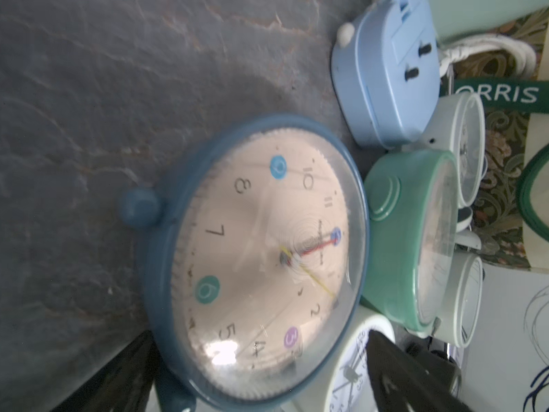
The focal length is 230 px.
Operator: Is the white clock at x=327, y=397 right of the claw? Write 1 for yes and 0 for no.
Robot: 1
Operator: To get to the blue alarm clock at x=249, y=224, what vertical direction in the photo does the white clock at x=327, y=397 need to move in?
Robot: up
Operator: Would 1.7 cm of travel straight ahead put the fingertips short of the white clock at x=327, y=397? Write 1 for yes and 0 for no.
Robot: 0
